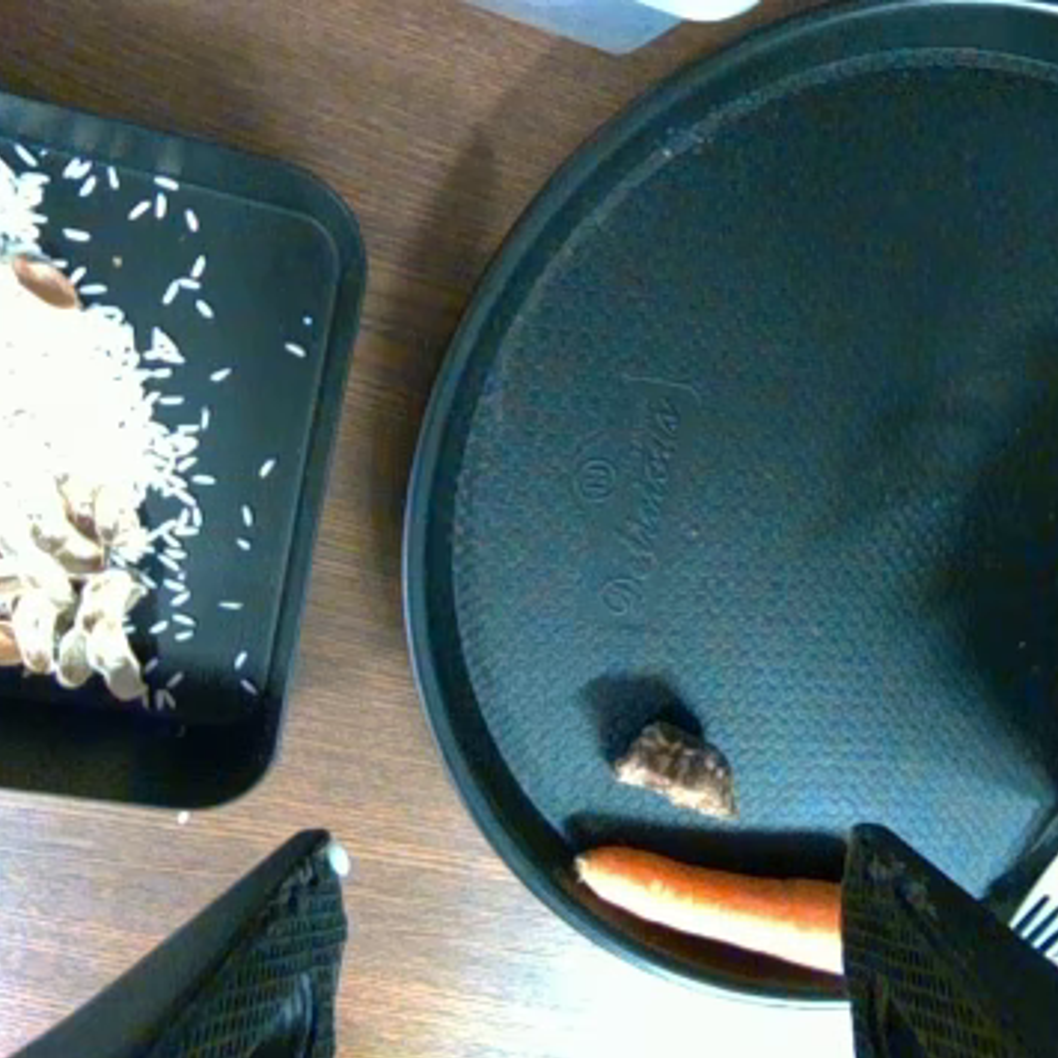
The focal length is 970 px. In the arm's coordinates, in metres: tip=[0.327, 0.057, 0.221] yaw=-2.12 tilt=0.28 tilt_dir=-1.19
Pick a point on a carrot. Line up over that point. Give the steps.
Carrot: at (765, 916)
Going straight down, the gripper lands at: (478, 481)
Error right in the image ≈ 0.098 m
Error up in the image ≈ -0.158 m
Image right, in the arm's axes = (cos(yaw), sin(yaw)) = (cos(-2.12), sin(-2.12)) = (-0.522, -0.853)
Image up, in the arm's axes = (-sin(yaw), cos(yaw)) = (0.853, -0.522)
Move = error right * image right + error up * image up = 0.098 * (-0.522, -0.853) + (-0.158) * (0.853, -0.522) = (-0.186, -0.001) m
Target = tip + move = (0.327, 0.057) + (-0.186, -0.001) = (0.141, 0.056) m
Length of the move = sqrt((-0.186)^2 + (-0.001)^2) = 0.186 m
Lined up already (within 0.02 m)? 0.186 >= 0.02, so no
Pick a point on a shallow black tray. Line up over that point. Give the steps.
Shallow black tray: at (925, 340)
Going straight down, the gripper lands at: (478, 481)
Error right in the image ≈ 0.152 m
Error up in the image ≈ 0.045 m
Image right, in the arm's axes = (cos(yaw), sin(yaw)) = (cos(-2.12), sin(-2.12)) = (-0.522, -0.853)
Image up, in the arm's axes = (-sin(yaw), cos(yaw)) = (0.853, -0.522)
Move = error right * image right + error up * image up = 0.152 * (-0.522, -0.853) + 0.045 * (0.853, -0.522) = (-0.041, -0.153) m
Target = tip + move = (0.327, 0.057) + (-0.041, -0.153) = (0.286, -0.096) m
Length of the move = sqrt((-0.041)^2 + (-0.153)^2) = 0.158 m
Lined up already (within 0.02 m)? 0.158 >= 0.02, so no
